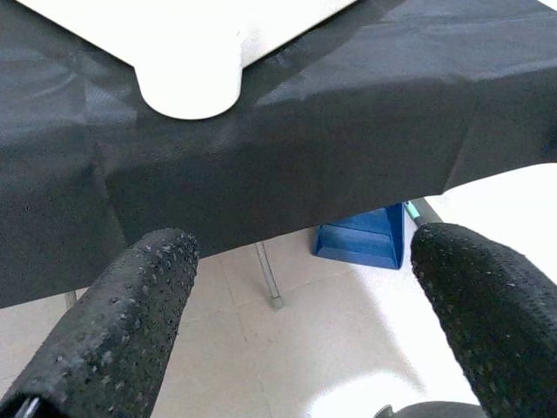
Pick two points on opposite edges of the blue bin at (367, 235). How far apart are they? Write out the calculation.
Real size: about 22.1 cm
Edge pixels: (316, 234), (403, 236)
Size in pixels = sqrt((403 - 316)^2 + (236 - 234)^2) = 87 px
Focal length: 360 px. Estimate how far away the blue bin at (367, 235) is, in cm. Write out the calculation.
Depth = focal length * real size / size in pixels = 360 * 22.1 / 87 = 91.4 cm
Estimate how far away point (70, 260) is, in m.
0.242
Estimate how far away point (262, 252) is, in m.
0.813
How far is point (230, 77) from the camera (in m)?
0.197
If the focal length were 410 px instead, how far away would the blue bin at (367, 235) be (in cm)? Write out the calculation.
Depth = focal length * real size / size in pixels = 410 * 22.1 / 87 = 104.1 cm
